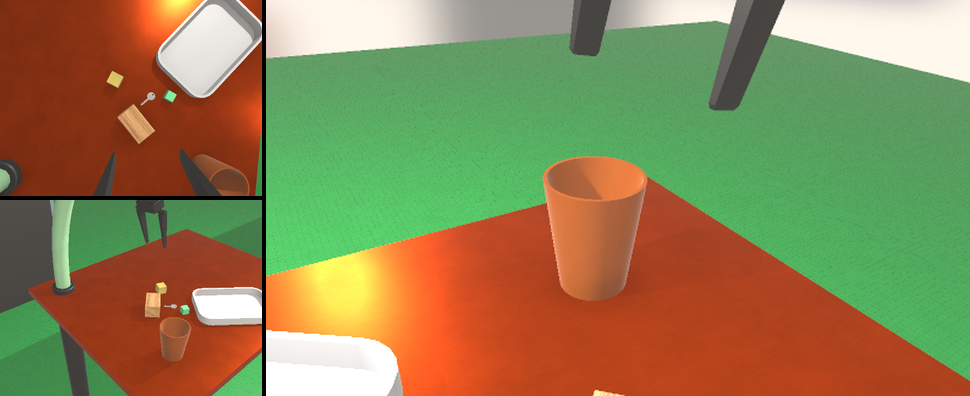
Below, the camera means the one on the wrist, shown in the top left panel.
How far away from the viewer does the key seen at 149,97 sit? Tell me briefly.

Roughly 0.411 metres.

Looking at this photo, what's the depth of the cube seen at 115,79? Tell me briefly.

Close to 0.380 metres.

Tell me how far into the scene the cup seen at 224,179 sits, measured from the camera. Tell me briefly.

0.371 metres from the camera.

Range to the tray seen at 210,44? Answer in a sentence.

I'd say 0.416 metres.

distance from the cup seen at 224,179 to the cube seen at 115,79? Tell me briefly.

Roughly 0.364 metres.

What depth would a depth sensor at the camera report for the block seen at 135,124? Tell me briefly.

Roughly 0.366 metres.

how far away is pixel 155,147 from the camera in this shot
Tell me briefly.

Estimated at 0.414 metres.

